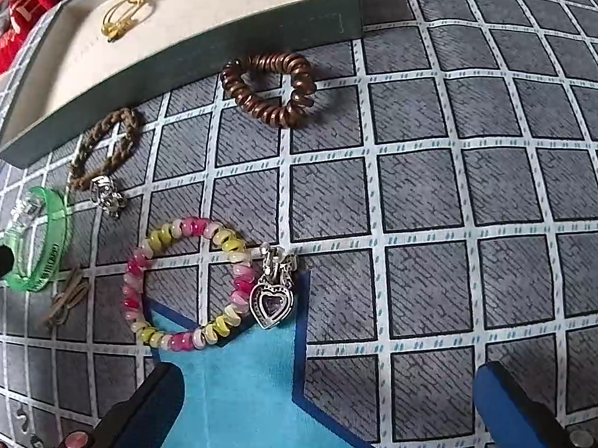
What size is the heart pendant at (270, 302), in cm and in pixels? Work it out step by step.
True size ~ 1.8 cm
Edges: (256, 284), (283, 318)
Size in pixels = sqrt((283 - 256)**2 + (318 - 284)**2) = 43 px
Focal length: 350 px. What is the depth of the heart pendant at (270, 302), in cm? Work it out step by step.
Depth = focal length * true size / size in pixels = 350 * 1.8 / 43 = 14.7 cm
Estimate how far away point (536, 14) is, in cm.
15.0
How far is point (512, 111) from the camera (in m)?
0.142
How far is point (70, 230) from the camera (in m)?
0.175
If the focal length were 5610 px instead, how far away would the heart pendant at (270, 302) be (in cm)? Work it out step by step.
Depth = focal length * true size / size in pixels = 5610 * 1.8 / 43 = 234.8 cm
